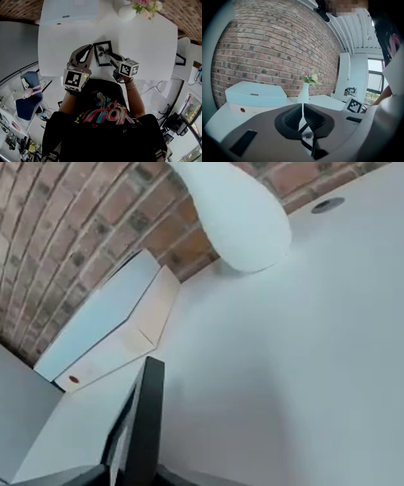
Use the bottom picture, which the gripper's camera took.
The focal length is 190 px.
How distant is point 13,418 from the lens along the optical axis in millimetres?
486

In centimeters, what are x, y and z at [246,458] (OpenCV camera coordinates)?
(3.1, 7.4, 10.1)

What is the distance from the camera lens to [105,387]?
0.29 meters

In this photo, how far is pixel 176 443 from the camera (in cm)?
13.2

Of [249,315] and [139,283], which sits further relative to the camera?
[139,283]

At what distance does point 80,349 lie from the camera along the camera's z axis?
0.987 ft

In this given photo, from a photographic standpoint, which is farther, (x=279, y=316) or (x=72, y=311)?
(x=72, y=311)

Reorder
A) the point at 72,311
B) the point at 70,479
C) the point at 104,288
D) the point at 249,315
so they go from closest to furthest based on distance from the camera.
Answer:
the point at 70,479 < the point at 249,315 < the point at 104,288 < the point at 72,311

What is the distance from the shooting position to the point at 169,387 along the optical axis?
0.20 m

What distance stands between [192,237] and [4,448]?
100.1 centimetres

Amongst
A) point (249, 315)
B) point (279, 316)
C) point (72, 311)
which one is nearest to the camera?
point (279, 316)

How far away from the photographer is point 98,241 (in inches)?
17.13

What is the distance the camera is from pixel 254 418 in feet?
0.40

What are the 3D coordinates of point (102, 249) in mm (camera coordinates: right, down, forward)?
(-235, -199, 448)

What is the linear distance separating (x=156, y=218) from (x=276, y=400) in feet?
1.39

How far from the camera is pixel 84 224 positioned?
0.41m

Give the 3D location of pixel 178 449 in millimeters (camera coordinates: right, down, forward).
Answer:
(-12, 92, 127)

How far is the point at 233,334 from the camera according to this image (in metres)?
0.21

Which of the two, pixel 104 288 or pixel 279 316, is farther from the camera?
pixel 104 288

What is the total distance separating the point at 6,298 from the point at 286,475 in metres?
0.92

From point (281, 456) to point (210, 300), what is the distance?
0.24m

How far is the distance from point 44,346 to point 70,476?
0.87 metres

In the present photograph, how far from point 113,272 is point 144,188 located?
22.1cm
